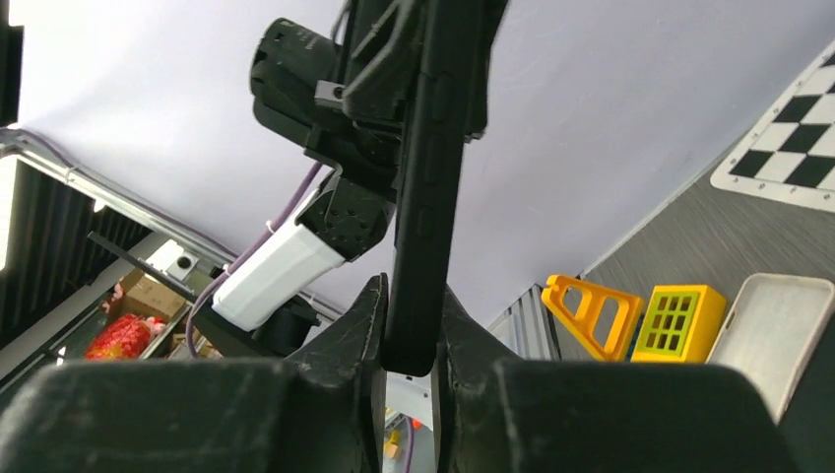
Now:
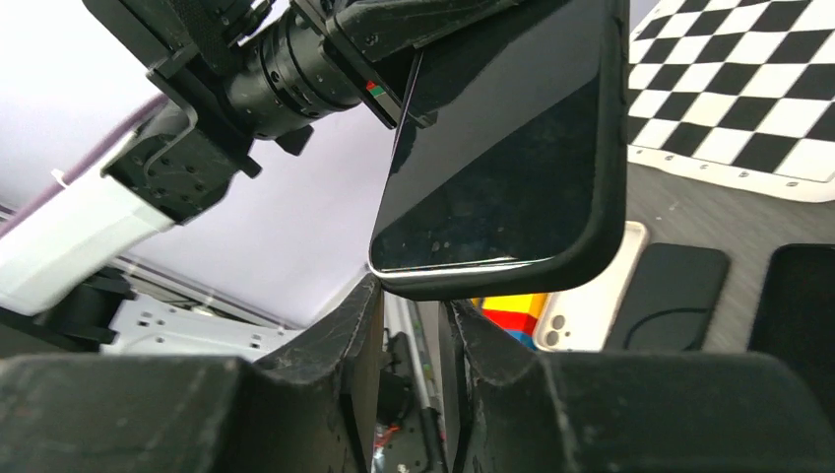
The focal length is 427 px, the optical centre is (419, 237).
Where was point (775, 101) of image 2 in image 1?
out of view
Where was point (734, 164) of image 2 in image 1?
out of view
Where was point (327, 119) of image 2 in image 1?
[473, 173]
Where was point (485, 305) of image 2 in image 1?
[633, 361]
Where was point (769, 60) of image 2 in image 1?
out of view
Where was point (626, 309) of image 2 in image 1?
[811, 382]
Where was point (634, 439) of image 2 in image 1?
on the gripper
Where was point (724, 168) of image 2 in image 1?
out of view
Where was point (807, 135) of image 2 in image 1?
out of view
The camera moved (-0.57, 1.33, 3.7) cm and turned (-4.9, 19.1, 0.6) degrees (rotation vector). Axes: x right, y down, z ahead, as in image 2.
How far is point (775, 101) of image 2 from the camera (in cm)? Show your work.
In image 1: out of view, so can't triangulate
Depth by eye ~ 38.3 cm
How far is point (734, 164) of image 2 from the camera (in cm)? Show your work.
In image 1: out of view, so can't triangulate
Depth by eye ~ 38.3 cm
